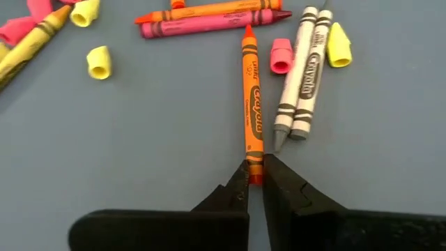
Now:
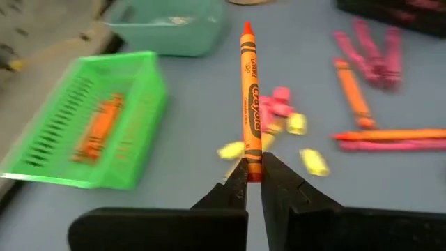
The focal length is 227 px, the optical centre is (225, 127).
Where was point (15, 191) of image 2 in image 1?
out of view
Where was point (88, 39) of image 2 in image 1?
out of view
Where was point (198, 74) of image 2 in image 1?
out of view
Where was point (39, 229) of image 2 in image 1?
out of view
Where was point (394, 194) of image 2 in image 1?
[210, 84]
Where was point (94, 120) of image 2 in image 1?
out of view
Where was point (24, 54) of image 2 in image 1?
out of view
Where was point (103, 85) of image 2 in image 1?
out of view
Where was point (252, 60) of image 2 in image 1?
moved
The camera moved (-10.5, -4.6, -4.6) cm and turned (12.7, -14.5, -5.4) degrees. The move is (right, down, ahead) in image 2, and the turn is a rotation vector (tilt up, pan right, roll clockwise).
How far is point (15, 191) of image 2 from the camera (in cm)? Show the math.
Match in image 1: out of view, so can't triangulate
Depth by eye: about 26.2 cm
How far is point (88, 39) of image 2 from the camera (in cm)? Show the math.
Match in image 1: out of view, so can't triangulate
Depth by eye: about 212.5 cm
